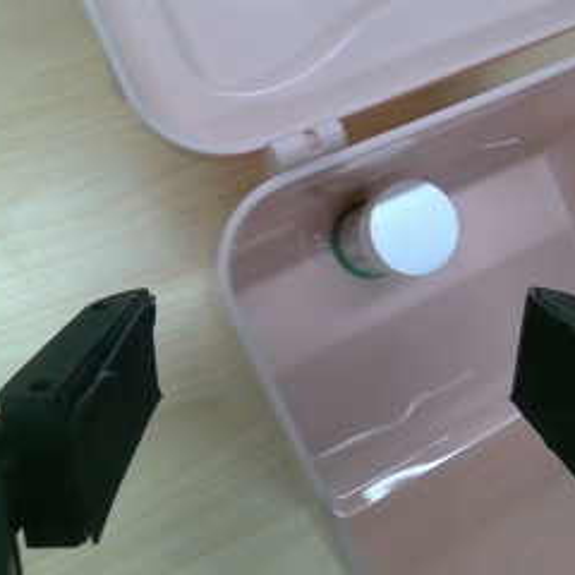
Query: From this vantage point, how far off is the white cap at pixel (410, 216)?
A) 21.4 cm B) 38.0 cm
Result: A) 21.4 cm
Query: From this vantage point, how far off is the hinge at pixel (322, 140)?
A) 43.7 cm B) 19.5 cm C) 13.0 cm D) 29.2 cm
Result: C) 13.0 cm
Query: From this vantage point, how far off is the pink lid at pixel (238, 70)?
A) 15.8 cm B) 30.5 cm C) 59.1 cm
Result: A) 15.8 cm
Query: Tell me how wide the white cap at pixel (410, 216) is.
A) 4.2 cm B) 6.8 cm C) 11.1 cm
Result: A) 4.2 cm
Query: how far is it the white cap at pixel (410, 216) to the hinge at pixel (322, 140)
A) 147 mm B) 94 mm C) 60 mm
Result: B) 94 mm
